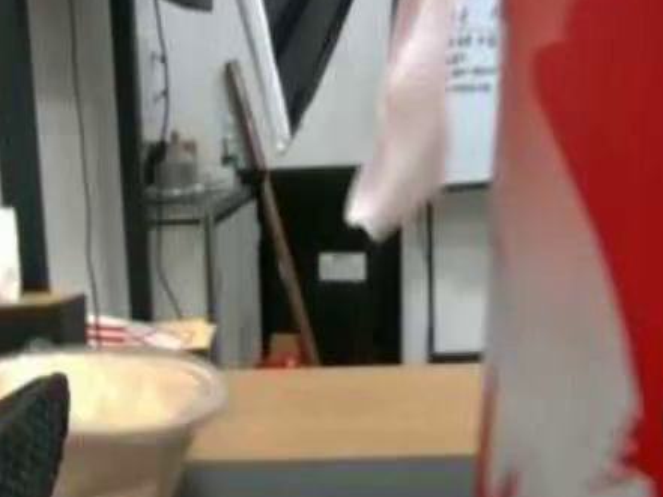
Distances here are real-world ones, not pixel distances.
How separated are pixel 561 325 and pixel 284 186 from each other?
2.378 m

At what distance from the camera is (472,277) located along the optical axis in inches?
98.78

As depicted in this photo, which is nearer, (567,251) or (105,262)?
(567,251)

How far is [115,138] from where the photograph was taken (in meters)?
1.354

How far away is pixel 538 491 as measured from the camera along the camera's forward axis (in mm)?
257

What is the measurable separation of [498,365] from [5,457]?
0.243 metres

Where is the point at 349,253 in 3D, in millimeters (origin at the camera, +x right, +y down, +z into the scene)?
(63, 19, 2620)

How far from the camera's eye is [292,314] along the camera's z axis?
8.773ft

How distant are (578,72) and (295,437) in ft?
1.384

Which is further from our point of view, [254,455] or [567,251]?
[254,455]

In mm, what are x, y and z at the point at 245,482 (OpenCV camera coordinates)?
(-62, 128, 516)

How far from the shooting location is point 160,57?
243.0cm

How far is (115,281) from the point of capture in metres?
1.353

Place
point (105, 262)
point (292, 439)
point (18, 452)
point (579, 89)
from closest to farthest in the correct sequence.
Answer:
point (18, 452) → point (579, 89) → point (292, 439) → point (105, 262)

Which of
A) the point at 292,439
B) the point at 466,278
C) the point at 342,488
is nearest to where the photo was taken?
the point at 342,488

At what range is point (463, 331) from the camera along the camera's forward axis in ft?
8.320

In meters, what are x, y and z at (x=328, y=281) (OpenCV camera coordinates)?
(-0.012, 0.095, 2.629)

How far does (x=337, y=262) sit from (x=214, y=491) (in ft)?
6.945

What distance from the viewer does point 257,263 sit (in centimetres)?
265.2

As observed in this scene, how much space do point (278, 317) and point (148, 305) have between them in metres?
1.297

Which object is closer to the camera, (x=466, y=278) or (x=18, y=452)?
(x=18, y=452)

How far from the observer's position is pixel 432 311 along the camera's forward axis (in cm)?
251.2

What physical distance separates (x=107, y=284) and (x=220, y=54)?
4.250 ft
